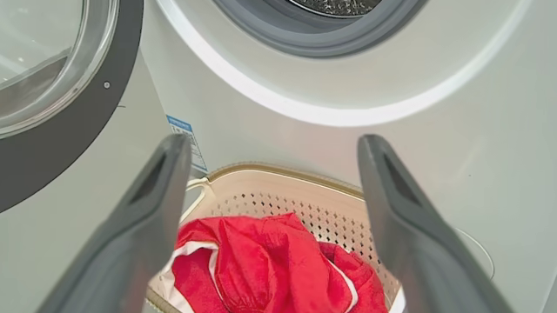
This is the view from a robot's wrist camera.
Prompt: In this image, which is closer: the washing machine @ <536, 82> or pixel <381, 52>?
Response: the washing machine @ <536, 82>

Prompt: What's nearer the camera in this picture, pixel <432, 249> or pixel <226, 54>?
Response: pixel <432, 249>

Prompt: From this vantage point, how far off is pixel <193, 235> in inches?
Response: 23.4 inches

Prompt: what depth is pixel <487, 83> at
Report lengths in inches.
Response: 15.5 inches

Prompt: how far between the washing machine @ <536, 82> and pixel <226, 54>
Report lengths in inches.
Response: 15.1 inches

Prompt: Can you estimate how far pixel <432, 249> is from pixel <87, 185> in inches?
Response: 37.1 inches

